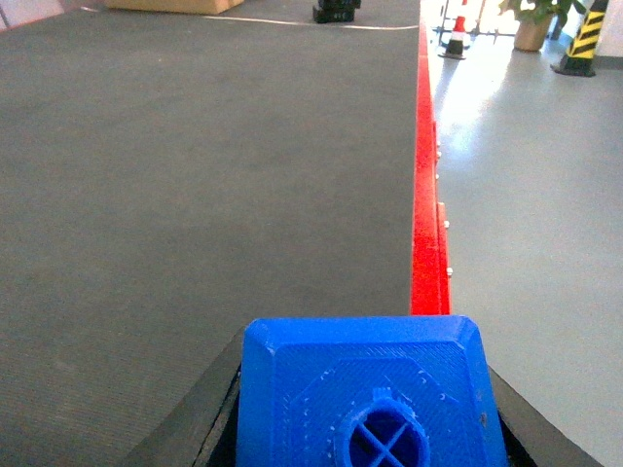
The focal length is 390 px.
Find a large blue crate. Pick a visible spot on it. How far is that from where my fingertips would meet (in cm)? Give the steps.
Where the fingertips would meet: at (354, 333), depth ≈ 10.0 cm
Large blue crate: at (341, 391), depth ≈ 6.4 cm
Ahead = object depth − fingertip depth = 6.4 − 10.0 = -3.6 cm
Right of the fingertips ≈ -0.5 cm
Down from the fingertips ≈ 0.1 cm
Distance = √(ahead² + right² + down²) = √((-3.6)² + (-0.5)² + 0.1²) = 3.6 cm
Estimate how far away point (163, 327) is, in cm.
35.6
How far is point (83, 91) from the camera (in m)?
0.813
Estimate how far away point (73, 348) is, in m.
0.338
